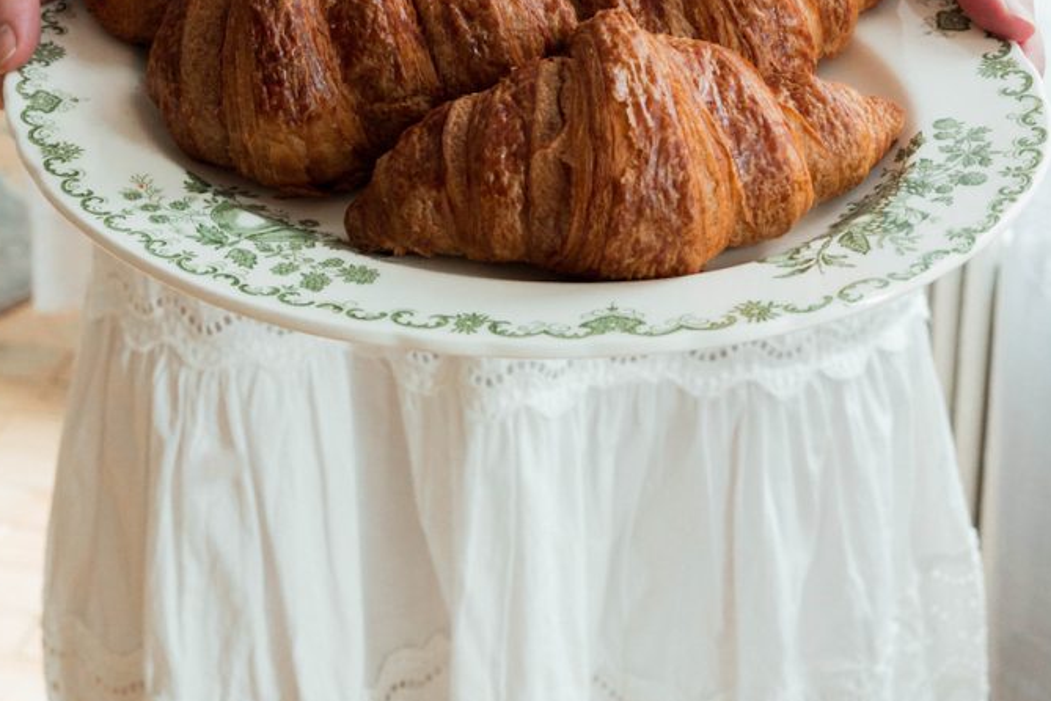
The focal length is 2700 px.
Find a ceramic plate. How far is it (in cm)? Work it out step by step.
Position in the image: (538, 307)
Endpoints: (71, 219), (1036, 178)
Apparent size = sqrt((1036 - 71)^2 + (219 - 178)^2) = 966 px
True size ≈ 28.7 cm
Depth = focal length * true size / apparent size = 2700 * 28.7 / 966 = 80.2 cm
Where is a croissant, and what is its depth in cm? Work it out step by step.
Position in the image: (621, 159)
Endpoints: (346, 212), (900, 120)
Apparent size = sqrt((900 - 346)^2 + (212 - 120)^2) = 562 px
True size ≈ 16.8 cm
Depth = focal length * true size / apparent size = 2700 * 16.8 / 562 = 80.7 cm
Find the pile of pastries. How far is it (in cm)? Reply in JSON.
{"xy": [500, 30], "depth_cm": 85.2}
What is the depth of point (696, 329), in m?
0.755
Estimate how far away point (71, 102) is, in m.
0.858
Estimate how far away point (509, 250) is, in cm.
80.4
